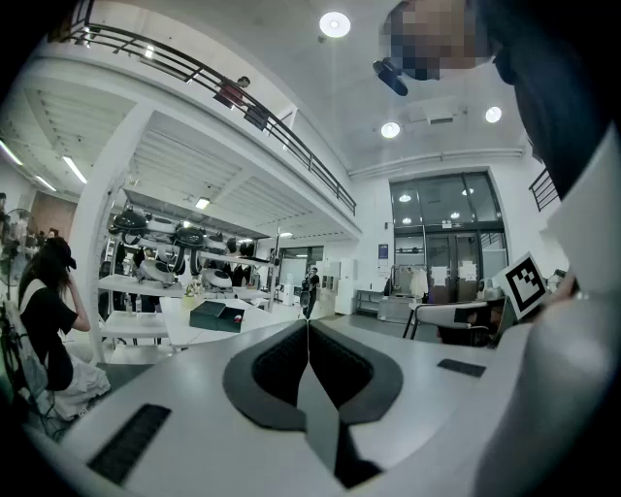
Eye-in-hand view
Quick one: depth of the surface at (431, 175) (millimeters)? ~3540 mm
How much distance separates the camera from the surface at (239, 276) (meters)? ~2.181 m
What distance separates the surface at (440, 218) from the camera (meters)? ~3.373 m
